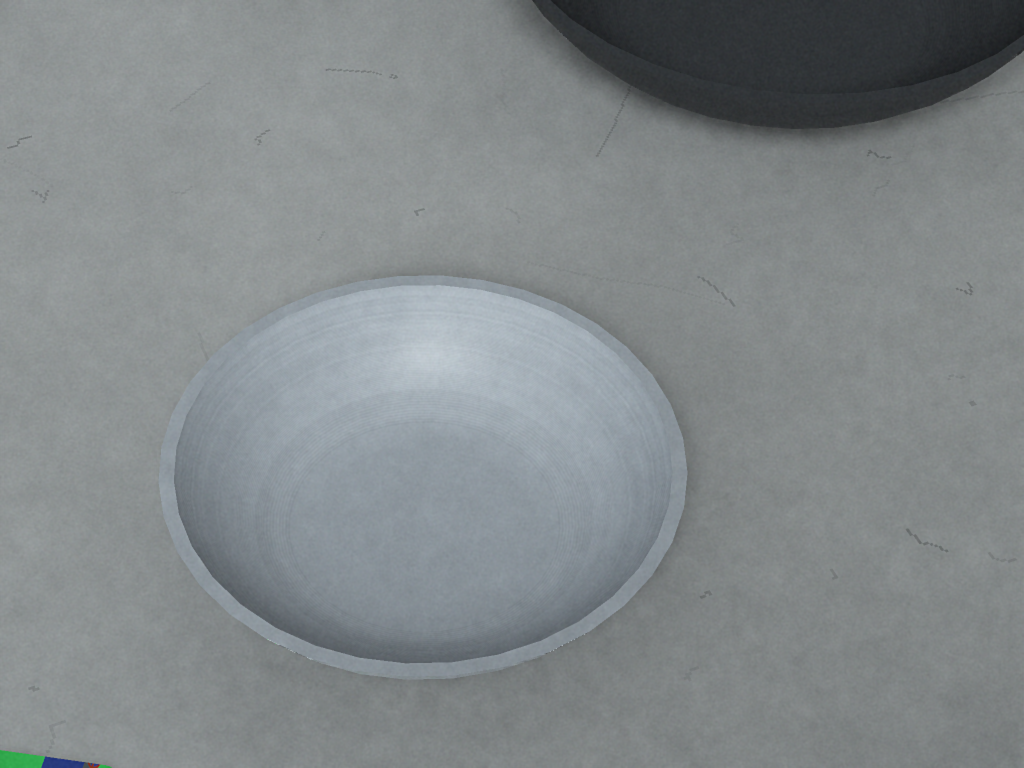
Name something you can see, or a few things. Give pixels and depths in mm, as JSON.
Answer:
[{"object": "bowl", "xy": [422, 476], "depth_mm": 463}]

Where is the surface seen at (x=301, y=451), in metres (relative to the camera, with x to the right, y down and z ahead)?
(-0.044, 0.014, 0.465)

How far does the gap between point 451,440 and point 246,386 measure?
0.045m

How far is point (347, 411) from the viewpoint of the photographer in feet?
1.548

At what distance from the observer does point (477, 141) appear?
542 millimetres

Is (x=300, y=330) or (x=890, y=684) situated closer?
(x=890, y=684)

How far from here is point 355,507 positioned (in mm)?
457

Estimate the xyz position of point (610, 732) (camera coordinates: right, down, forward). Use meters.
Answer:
(0.019, 0.067, 0.425)

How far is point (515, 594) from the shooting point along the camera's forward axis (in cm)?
44.2

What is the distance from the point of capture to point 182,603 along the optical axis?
444 mm

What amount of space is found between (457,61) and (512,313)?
11.4 centimetres

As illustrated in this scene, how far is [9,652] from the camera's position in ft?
1.426

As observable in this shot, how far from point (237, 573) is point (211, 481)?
2.3cm

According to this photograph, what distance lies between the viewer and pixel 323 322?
0.470 metres

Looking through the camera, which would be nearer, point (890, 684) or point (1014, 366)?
point (890, 684)

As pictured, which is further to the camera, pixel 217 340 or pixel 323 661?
pixel 217 340

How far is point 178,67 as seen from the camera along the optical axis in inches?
21.98

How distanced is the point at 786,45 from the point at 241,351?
7.19 inches
